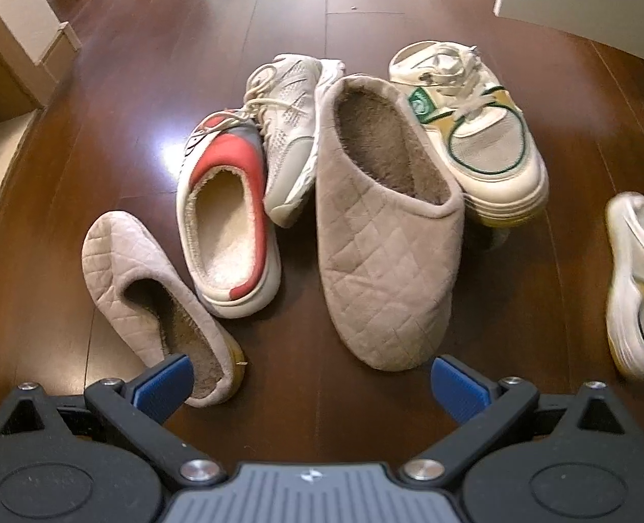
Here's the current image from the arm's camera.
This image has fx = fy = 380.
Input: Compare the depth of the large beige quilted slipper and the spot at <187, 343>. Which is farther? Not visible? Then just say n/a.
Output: The spot at <187, 343>
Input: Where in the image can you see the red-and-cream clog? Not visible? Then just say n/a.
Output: <228, 215>
